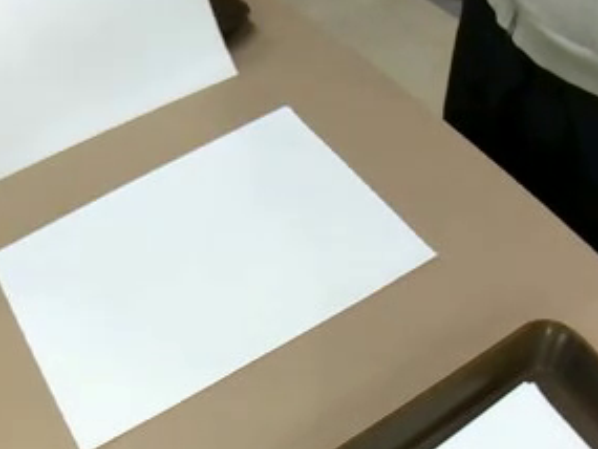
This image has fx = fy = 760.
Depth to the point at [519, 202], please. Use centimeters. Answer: Roughly 59.7 cm.
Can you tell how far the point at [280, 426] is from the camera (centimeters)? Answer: The depth is 48.1 cm.
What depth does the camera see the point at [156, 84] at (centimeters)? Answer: About 69.6 cm from the camera.
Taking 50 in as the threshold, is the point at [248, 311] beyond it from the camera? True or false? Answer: False.
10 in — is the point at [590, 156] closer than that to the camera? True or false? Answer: False.
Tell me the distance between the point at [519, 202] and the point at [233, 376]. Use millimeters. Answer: Close to 269 mm.
